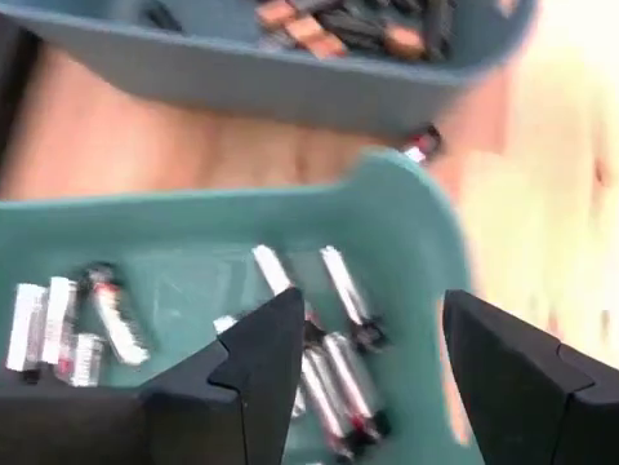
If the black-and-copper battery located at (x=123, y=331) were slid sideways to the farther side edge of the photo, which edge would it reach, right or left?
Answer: right
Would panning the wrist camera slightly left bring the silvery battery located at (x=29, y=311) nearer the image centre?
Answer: yes
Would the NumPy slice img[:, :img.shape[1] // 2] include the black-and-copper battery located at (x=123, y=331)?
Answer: yes
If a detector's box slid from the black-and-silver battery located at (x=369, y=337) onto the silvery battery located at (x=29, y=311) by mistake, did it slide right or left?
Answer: left
